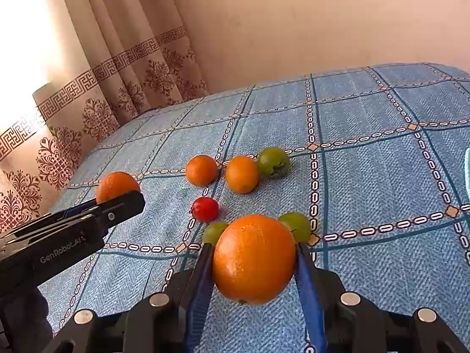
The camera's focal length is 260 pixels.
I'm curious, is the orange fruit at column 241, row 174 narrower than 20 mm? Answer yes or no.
No.
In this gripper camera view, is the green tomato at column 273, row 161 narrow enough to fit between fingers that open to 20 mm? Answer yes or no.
No.
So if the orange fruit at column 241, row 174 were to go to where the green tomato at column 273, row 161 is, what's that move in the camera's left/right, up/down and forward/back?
32 mm to the right, 13 mm up, 0 mm forward.
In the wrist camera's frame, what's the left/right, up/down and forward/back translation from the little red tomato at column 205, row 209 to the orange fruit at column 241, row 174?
34 mm to the right, 35 mm up, 15 mm forward.
